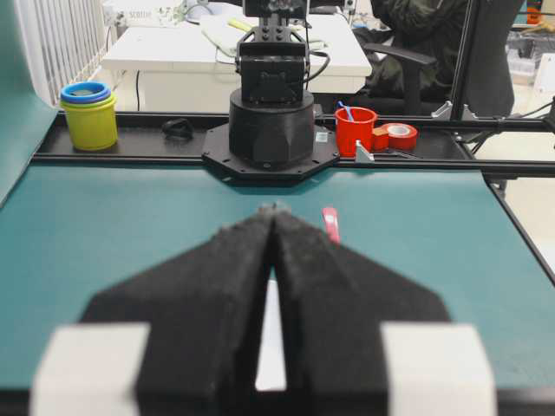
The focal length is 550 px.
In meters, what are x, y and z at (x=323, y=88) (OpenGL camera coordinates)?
(0.146, 0.300, -1.432)

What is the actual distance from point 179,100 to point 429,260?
92.5cm

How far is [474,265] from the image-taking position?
2.059 feet

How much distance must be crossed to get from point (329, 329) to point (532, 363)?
52.6cm

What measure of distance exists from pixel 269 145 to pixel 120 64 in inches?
27.79

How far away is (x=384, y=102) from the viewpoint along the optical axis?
75.66 inches

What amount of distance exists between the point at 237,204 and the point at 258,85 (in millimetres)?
161

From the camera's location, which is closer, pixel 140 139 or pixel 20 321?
pixel 20 321

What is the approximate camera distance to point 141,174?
0.749 meters

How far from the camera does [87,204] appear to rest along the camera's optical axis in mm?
676

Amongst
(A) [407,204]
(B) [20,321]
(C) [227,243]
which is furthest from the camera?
(A) [407,204]

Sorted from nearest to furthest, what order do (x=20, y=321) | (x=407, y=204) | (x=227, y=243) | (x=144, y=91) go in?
(x=227, y=243), (x=20, y=321), (x=407, y=204), (x=144, y=91)

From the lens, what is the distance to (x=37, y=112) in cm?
81.1

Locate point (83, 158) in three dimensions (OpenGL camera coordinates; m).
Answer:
(-0.254, 0.064, -0.761)

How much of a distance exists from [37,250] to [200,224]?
7.10 inches

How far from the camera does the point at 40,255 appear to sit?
0.578 metres

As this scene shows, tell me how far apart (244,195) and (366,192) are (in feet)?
0.543

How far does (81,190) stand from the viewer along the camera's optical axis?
2.305 feet

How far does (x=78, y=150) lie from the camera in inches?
30.83

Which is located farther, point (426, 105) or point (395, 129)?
point (426, 105)

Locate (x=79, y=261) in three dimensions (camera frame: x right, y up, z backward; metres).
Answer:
(-0.196, -0.059, -0.574)

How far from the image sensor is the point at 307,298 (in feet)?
0.216

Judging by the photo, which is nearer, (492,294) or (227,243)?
(227,243)
